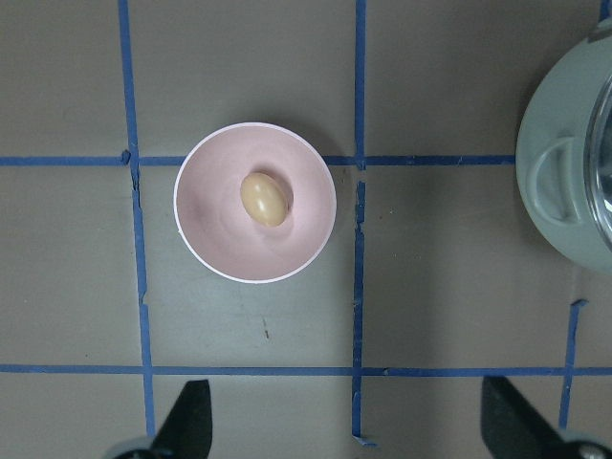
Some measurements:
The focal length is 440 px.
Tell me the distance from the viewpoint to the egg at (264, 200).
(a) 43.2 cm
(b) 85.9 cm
(a)
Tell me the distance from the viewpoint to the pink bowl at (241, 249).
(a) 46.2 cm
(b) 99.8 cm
(a)
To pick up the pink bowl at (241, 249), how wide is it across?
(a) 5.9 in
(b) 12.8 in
(a)
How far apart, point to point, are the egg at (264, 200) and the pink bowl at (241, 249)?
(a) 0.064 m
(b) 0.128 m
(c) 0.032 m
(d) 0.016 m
(a)
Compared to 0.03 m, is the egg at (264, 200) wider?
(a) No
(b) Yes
(b)
